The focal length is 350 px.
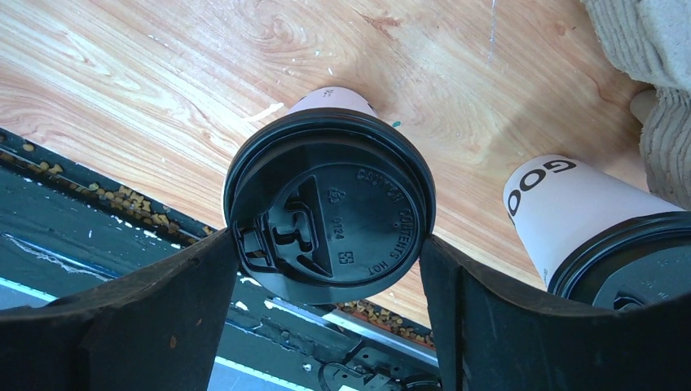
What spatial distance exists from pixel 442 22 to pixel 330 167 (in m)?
0.152

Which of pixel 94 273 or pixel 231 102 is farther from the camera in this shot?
pixel 94 273

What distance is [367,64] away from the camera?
0.755ft

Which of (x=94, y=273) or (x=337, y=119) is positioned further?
(x=94, y=273)

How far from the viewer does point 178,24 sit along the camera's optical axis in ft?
0.715

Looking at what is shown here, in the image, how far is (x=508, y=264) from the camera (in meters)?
0.314

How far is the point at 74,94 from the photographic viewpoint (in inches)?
9.39

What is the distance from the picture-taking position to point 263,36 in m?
0.221

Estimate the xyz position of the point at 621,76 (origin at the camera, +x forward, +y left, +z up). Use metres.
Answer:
(0.234, -0.189, 0.079)

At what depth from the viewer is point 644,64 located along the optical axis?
164 mm

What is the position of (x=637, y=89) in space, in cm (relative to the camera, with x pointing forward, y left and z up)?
(23.8, -20.3, 7.2)

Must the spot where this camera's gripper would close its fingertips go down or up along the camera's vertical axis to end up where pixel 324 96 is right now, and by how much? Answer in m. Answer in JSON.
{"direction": "up", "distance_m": 0.077}

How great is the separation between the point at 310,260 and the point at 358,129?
5.4 centimetres

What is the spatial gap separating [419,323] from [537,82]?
24.4 cm

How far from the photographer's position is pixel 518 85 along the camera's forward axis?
0.237 m

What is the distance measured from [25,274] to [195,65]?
10.25 inches

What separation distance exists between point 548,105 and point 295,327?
29.9cm

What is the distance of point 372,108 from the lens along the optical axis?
23.3 cm

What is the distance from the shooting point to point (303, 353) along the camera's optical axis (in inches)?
14.53

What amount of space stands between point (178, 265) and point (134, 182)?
0.209m

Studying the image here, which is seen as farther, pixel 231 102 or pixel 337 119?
pixel 231 102

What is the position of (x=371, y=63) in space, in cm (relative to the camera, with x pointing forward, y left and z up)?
(23.0, -1.9, 8.5)

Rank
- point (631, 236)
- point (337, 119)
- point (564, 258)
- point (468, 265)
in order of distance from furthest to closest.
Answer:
point (564, 258)
point (631, 236)
point (337, 119)
point (468, 265)

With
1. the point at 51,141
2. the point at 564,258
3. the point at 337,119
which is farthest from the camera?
the point at 51,141

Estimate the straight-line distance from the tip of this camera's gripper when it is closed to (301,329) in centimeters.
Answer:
24.3

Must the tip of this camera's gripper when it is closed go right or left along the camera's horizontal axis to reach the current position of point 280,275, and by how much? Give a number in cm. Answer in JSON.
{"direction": "left", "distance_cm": 1.9}

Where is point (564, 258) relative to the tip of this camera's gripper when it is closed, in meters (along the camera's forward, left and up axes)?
(0.033, -0.123, -0.016)
